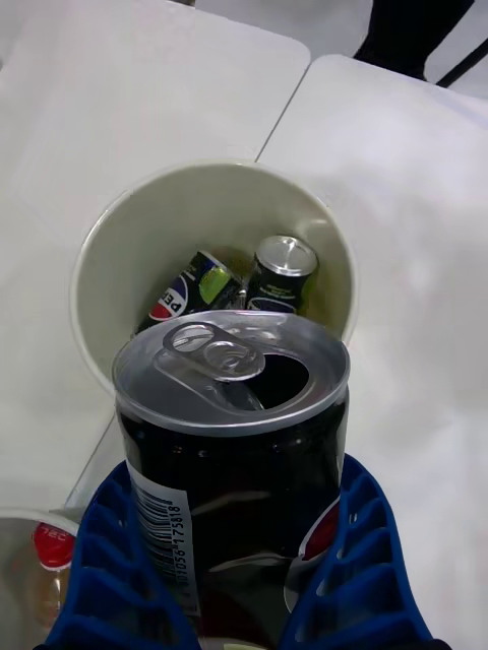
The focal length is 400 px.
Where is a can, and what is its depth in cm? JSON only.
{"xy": [280, 271], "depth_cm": 31.4}
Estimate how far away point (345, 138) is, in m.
0.57
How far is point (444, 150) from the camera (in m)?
0.56
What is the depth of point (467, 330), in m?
0.50
